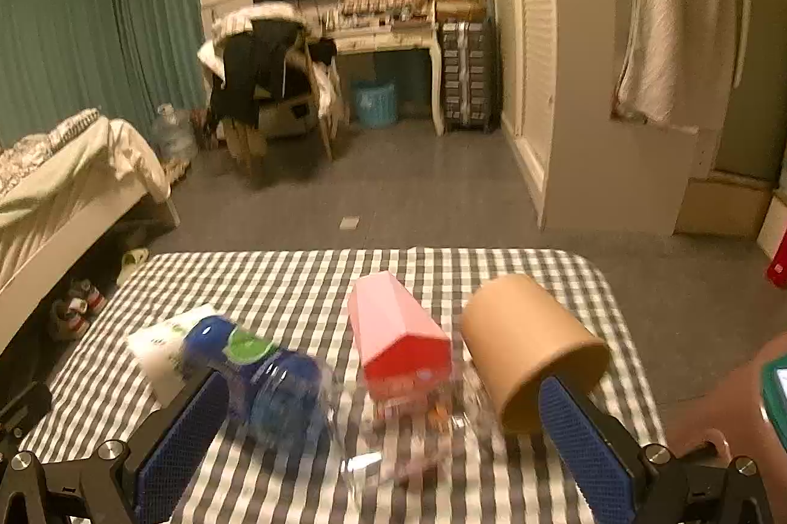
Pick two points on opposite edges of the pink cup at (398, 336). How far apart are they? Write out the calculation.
True size ~ 5.7 cm
Edge pixels: (357, 348), (438, 325)
Size in the image = sqrt((438 - 357)**2 + (348 - 325)**2) = 84 px
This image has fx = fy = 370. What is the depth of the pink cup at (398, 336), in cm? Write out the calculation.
Distance = focal length * true size / size in the image = 370 * 5.7 / 84 = 25.1 cm
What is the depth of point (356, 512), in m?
0.197
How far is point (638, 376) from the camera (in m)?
0.246
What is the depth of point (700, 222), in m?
1.145
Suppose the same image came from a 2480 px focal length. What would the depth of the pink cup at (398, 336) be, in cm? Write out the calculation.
Distance = focal length * true size / size in the image = 2480 * 5.7 / 84 = 168.3 cm
